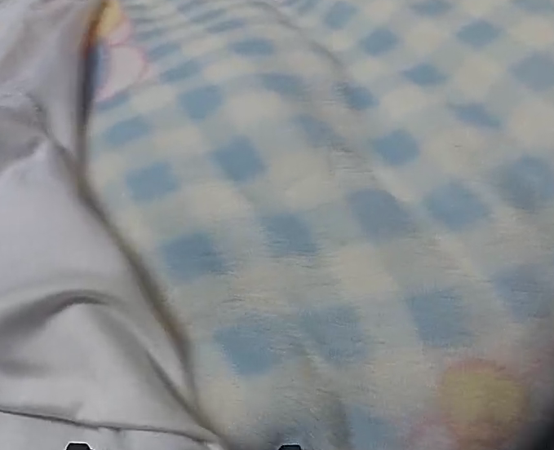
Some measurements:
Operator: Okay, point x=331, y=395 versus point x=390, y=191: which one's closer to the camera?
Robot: point x=331, y=395
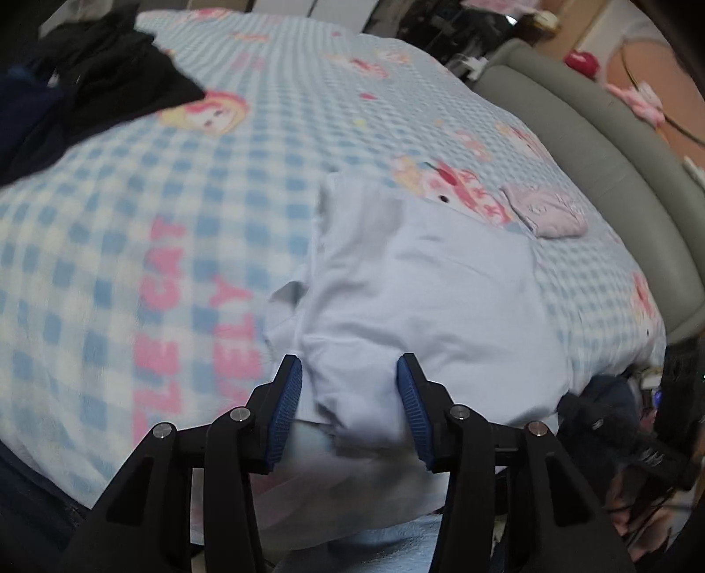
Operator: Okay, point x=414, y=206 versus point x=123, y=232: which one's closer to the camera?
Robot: point x=123, y=232
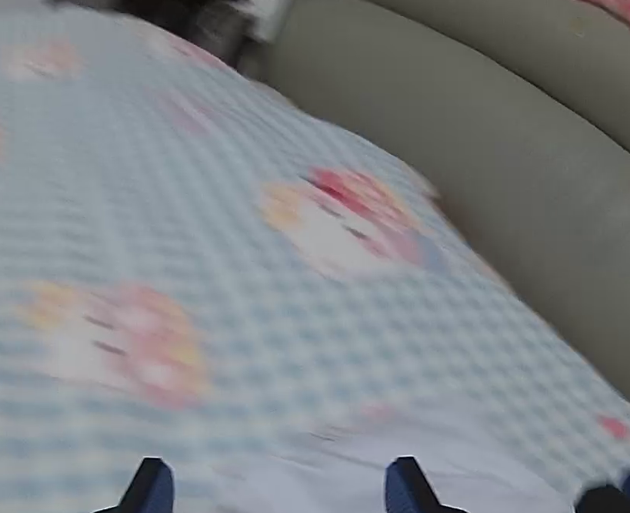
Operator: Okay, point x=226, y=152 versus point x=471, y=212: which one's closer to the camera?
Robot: point x=226, y=152
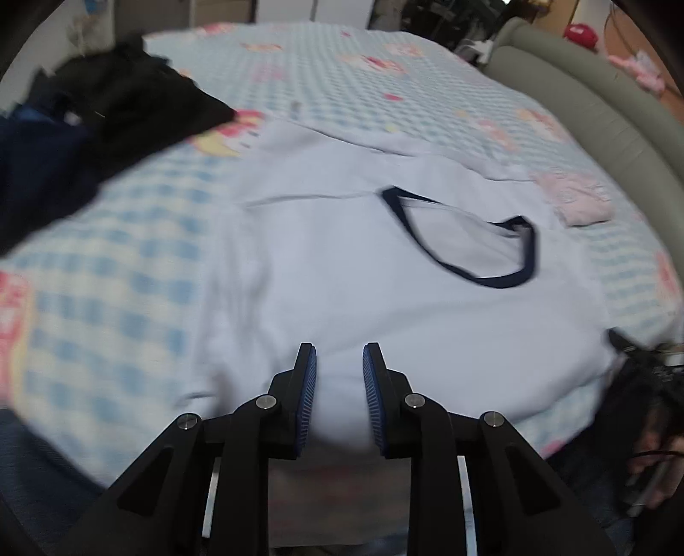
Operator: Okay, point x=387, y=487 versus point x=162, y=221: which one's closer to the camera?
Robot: point x=387, y=487
